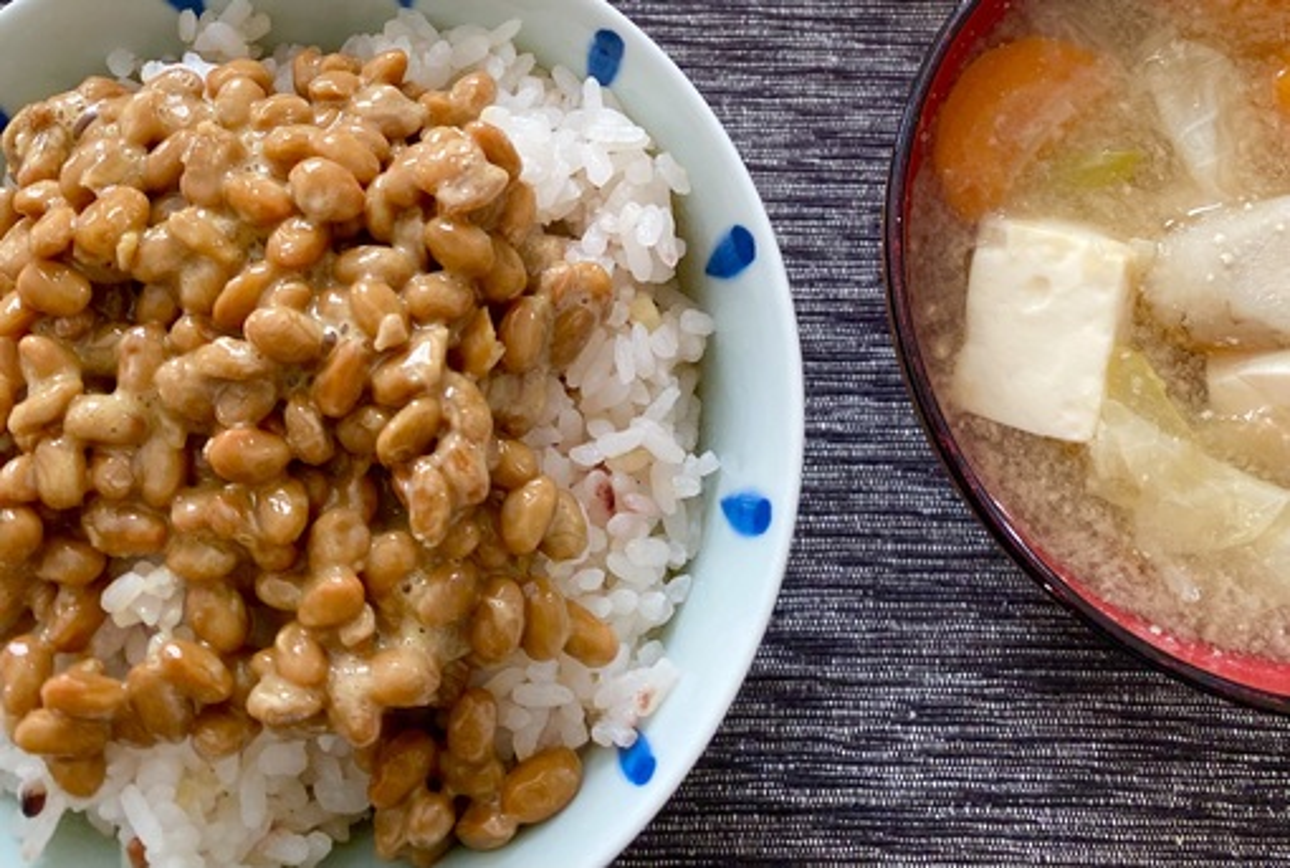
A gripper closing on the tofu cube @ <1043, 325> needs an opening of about 1.8 cm.
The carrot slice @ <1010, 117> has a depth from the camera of 25.5 cm.
